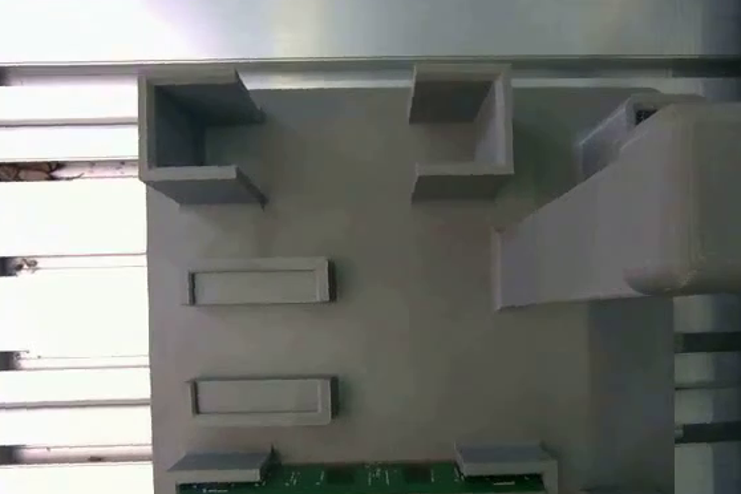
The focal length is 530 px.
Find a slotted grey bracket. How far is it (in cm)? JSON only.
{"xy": [179, 106], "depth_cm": 19.0}
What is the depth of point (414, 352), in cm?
21.4
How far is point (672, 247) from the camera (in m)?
0.080
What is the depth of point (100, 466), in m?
0.221
